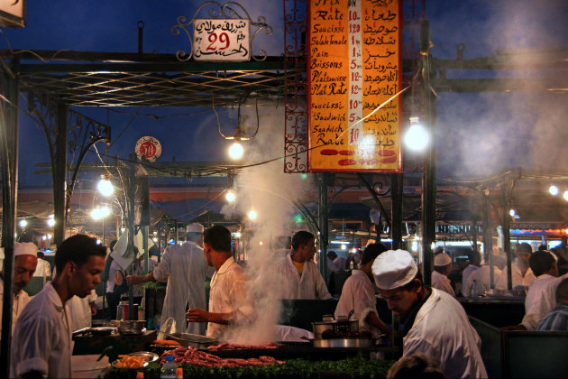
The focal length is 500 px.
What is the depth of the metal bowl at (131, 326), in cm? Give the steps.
Edges: (117, 327), (144, 327)
Real size ≈ 27.8 cm
Apparent size = 144 - 117 = 27 px
Distance = focal length · real size / apparent size = 500 · 27.8 / 27 = 514.8 cm
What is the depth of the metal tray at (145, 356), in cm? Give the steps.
Edges: (131, 353), (158, 359)
Real size ≈ 25.5 cm
Apparent size = √((158 - 131)² + (359 - 353)²) = 28 px
Distance = focal length · real size / apparent size = 500 · 25.5 / 28 = 455.4 cm
